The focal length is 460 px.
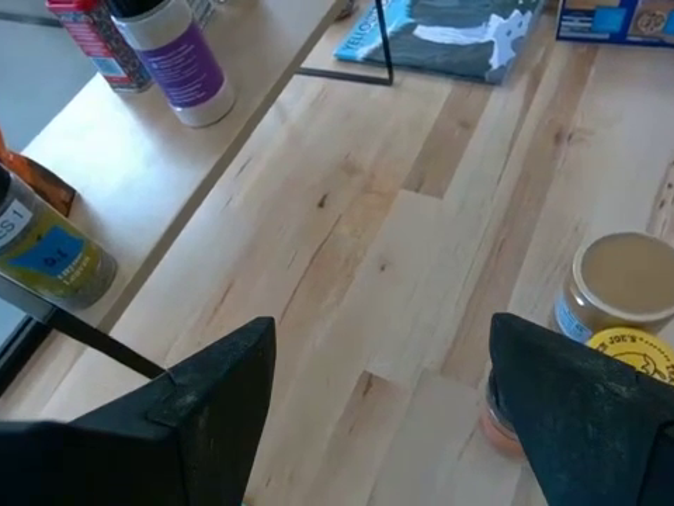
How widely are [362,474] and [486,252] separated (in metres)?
0.209

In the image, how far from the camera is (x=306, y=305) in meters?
0.413

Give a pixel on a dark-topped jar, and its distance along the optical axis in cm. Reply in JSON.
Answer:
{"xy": [4, 224], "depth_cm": 21.8}

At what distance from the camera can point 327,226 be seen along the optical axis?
1.489 feet

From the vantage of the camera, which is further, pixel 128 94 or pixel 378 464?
pixel 128 94

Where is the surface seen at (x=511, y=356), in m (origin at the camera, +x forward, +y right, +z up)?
(0.094, 0.036, -0.021)

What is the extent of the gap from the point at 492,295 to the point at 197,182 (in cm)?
24.9

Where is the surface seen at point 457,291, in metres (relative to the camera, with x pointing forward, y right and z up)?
(0.386, 0.102, -0.033)

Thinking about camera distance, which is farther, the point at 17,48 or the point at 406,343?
the point at 17,48

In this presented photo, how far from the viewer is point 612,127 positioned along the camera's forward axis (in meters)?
0.436

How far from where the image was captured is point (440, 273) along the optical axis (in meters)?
0.399

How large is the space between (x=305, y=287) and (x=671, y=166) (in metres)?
0.345

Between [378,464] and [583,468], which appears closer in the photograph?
[583,468]

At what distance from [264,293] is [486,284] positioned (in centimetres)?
20.0

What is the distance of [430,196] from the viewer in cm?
44.4

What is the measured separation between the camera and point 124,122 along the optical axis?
371 millimetres

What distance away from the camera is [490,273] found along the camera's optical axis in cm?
38.8

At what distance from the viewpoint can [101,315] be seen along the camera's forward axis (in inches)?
10.71
